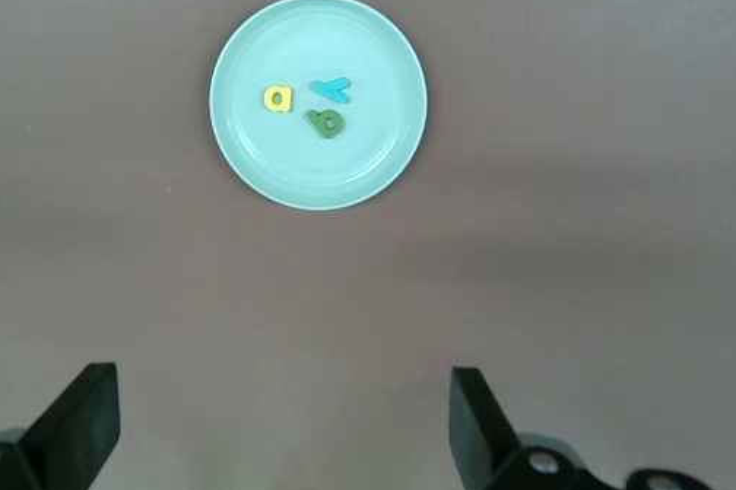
Prompt: I need to center on the green plate @ (367, 152). Shift left or right?
Response: right

Prompt: in my own camera frame should I move up or down so I'm pointing straight at the green plate @ (367, 152)
Response: up

Prompt: Tell me the along-axis distance from the gripper's tips to the green plate @ (367, 152). Use inches. Digits only.
Response: 15.3

